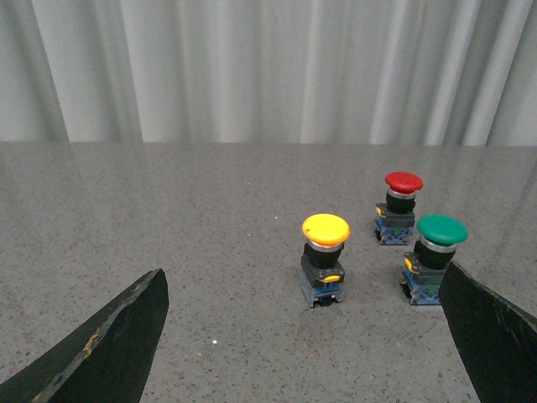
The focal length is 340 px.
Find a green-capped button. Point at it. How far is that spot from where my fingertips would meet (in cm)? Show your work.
Where the fingertips would meet: at (297, 277), depth ≈ 10.2 cm
Green-capped button: at (442, 230), depth ≈ 26.6 cm
Forward = object depth - fingertip depth = 26.6 - 10.2 = 16.4 cm
Right of the fingertips ≈ 13.0 cm
Down from the fingertips ≈ -0.2 cm
Total distance = √(forward² + right² + down²) = √(16.4² + 13.0² + (-0.2)²) = 20.9 cm
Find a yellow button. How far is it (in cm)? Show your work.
Pixel: (327, 230)
Opposite edges: (303, 230), (350, 230)
Size in pixels = 350 - 303 = 47 px
Actual size ≈ 3.8 cm
Depth = focal length × actual size / size in pixels = 340 × 3.8 / 47 = 27.5 cm
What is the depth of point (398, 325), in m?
0.275
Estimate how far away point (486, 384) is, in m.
0.082
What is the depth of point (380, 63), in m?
0.614
